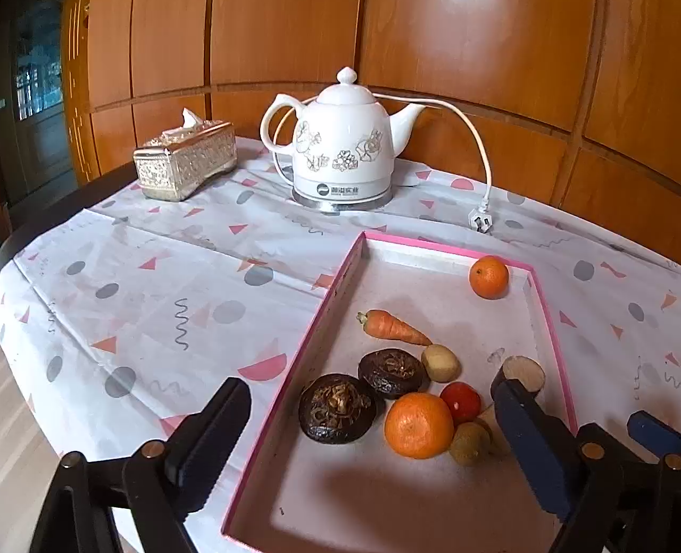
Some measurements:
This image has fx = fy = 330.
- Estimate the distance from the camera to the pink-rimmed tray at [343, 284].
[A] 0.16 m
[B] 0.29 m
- [B]
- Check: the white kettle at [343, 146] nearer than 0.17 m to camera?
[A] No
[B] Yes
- [A]
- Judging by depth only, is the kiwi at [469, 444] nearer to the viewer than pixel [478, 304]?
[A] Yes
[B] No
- [A]
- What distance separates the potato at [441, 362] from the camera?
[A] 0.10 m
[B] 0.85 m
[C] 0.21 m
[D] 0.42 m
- [C]
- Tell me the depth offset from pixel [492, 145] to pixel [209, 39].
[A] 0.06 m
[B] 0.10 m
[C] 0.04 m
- [B]
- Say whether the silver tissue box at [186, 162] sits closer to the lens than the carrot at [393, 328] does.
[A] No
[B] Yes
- [A]
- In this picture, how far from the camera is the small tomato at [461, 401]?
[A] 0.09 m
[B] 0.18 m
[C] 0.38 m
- [B]
